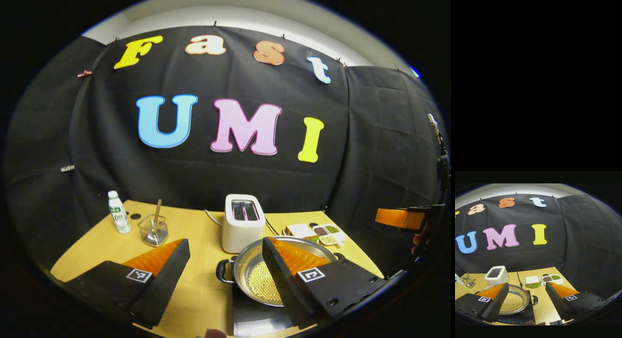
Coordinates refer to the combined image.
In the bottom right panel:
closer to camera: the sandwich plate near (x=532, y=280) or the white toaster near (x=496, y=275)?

the white toaster

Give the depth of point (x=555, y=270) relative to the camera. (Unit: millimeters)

691 millimeters

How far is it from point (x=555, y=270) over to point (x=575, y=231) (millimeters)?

574 millimeters

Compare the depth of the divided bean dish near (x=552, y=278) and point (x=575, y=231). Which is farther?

point (x=575, y=231)

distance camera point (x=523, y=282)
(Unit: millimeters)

496 millimeters

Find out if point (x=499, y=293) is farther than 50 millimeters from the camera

yes

